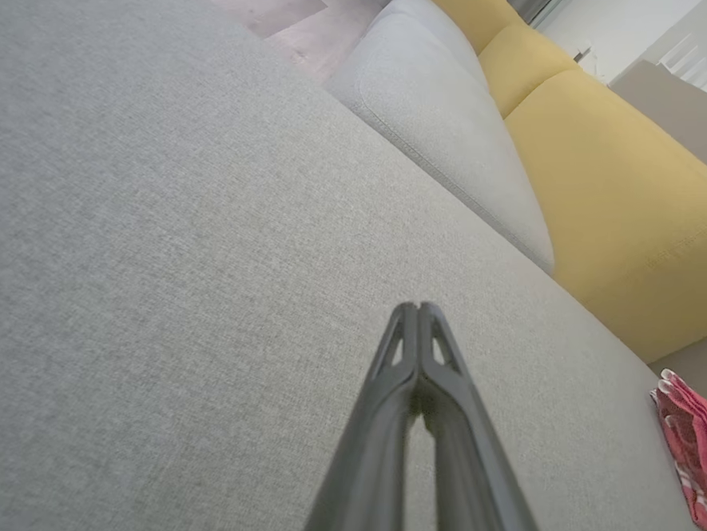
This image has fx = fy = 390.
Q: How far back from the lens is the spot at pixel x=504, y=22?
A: About 94.5 inches
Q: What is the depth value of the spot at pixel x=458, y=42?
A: About 76.8 inches
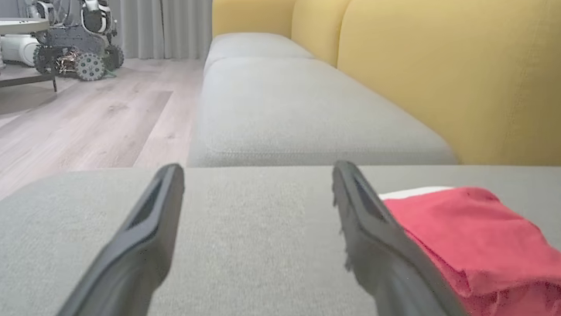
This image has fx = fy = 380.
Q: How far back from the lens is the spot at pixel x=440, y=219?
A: About 13.8 inches
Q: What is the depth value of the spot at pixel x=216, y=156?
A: About 29.3 inches
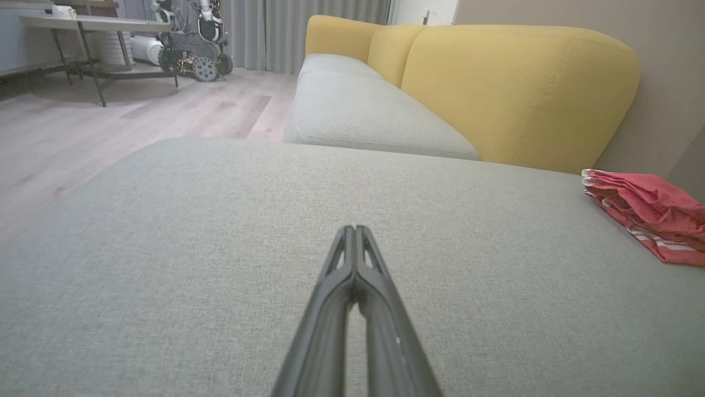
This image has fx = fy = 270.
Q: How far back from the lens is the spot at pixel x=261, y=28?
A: About 123.6 inches
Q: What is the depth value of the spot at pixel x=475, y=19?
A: About 57.6 inches
